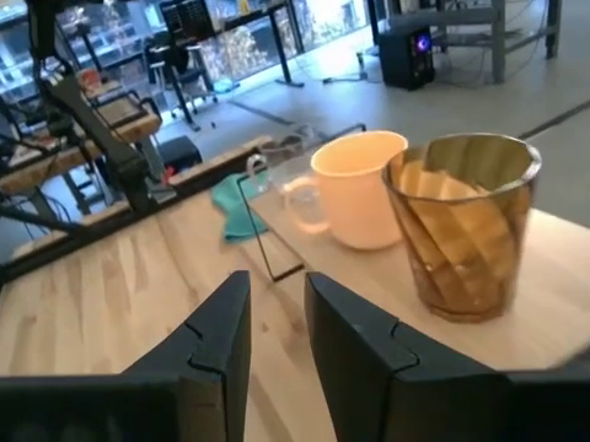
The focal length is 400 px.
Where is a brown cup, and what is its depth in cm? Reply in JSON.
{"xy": [462, 221], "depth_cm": 23.8}
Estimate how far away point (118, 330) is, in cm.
63.9
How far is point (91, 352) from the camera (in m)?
0.61
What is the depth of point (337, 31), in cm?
499.9
